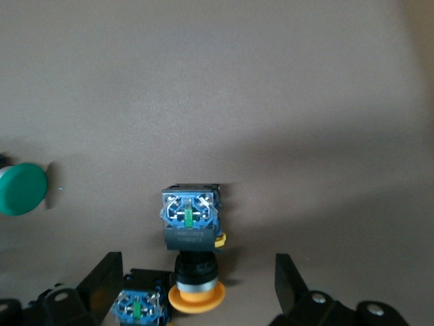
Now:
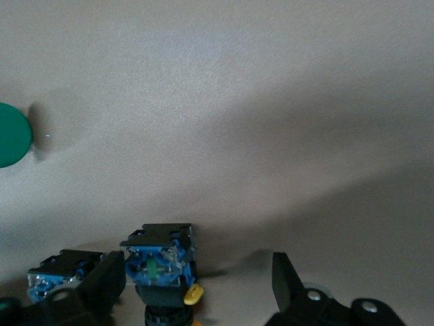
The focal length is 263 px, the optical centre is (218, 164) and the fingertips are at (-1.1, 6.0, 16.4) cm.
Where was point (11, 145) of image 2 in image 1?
[30, 197]
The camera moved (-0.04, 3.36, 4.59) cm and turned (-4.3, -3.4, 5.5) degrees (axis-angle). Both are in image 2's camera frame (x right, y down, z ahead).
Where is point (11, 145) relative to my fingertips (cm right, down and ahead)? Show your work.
Match in image 1: (30, 197)
Lens distortion: small
Without the rotation = (30, 197) rotated by (4.3, 3.4, -5.5) degrees = (57, 192)
Shift in y = 192 - 145 = 47 px
Pixels from centre = 192 - 164 = 28 px
Depth = (focal length × move down - pixels from centre × move ahead) / shift = (263 × 3.36 - 28 × 4.59) / 47 = (883.68 - 128.52) / 47 = 755.16 / 47 = 16.1 cm
Right of the camera ≈ -12.9 cm
Down from the camera ≈ -1.1 cm
From the fingertips = (right, down, depth) - fingertips = (-12.9, -1.1, 16.1) - (-1.1, 6.0, 16.4) = (-11.8, -7.1, -0.3) cm
Would closing now pinch that exact spot? no
